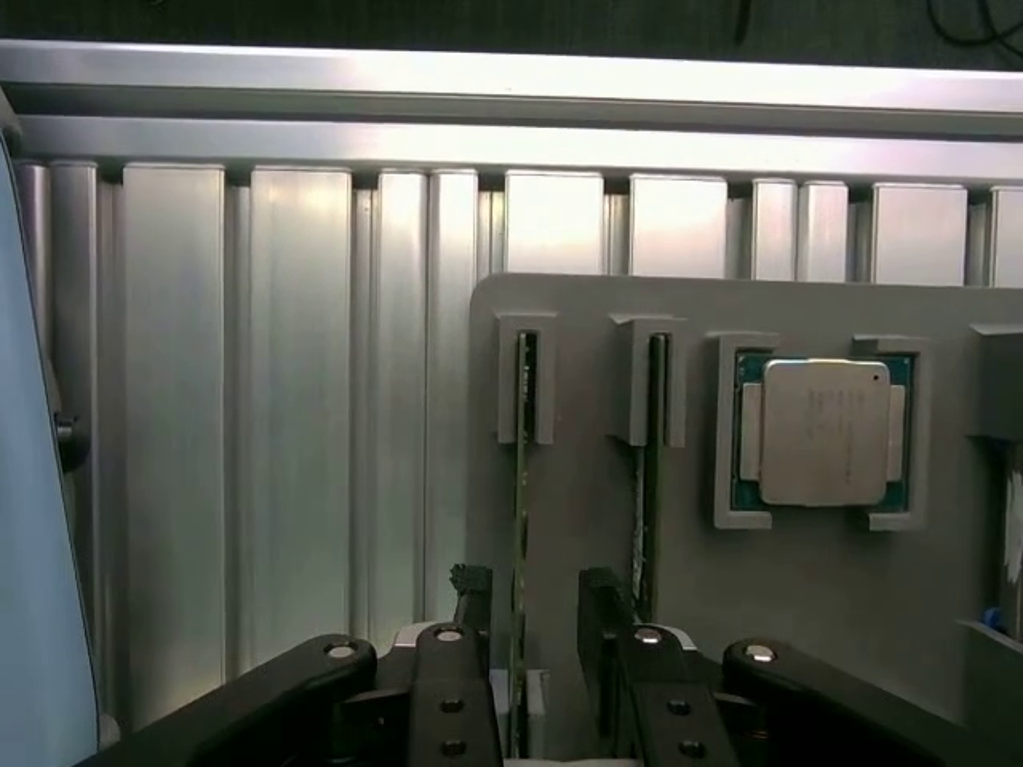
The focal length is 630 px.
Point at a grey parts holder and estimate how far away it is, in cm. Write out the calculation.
Position in the image: (871, 598)
Opposite edges: (471, 515), (1000, 524)
Apparent size = √((1000 - 471)² + (524 - 515)²) = 529 px
Physical size ≈ 17.0 cm
Depth = focal length × physical size / apparent size = 630 × 17.0 / 529 = 20.2 cm
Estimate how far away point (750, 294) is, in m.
0.20
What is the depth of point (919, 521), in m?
0.19
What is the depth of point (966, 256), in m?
0.21
